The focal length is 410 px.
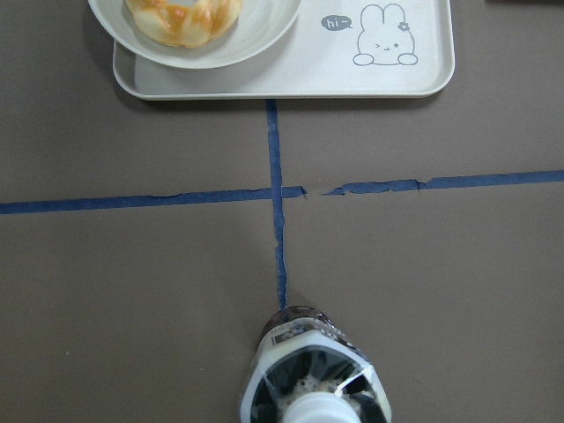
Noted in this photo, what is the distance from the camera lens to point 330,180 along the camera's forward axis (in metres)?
0.36

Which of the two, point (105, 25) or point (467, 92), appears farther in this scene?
point (467, 92)

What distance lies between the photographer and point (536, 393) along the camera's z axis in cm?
33.7

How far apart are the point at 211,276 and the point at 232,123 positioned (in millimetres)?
138

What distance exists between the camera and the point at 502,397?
33.7 cm

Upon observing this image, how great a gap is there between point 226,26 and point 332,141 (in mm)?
137

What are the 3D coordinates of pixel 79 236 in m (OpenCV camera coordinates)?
(-0.177, 0.023, 0.355)

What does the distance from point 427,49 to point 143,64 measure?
26.5 cm

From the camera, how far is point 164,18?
1.135ft

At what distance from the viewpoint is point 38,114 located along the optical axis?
0.37m

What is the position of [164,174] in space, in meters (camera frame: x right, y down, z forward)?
(-0.106, -0.032, 0.363)

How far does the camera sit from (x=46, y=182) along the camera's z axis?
0.36 m

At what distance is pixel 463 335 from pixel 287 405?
236 millimetres

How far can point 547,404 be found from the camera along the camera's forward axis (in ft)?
1.10

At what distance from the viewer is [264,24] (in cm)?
37.8

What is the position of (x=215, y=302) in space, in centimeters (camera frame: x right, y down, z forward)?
(-5.8, 7.9, 34.8)

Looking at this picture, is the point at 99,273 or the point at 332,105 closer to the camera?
the point at 99,273

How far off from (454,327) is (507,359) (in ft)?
0.17

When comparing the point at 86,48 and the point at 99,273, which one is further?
the point at 86,48

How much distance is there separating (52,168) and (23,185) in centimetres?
2.9

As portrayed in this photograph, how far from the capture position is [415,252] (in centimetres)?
35.4
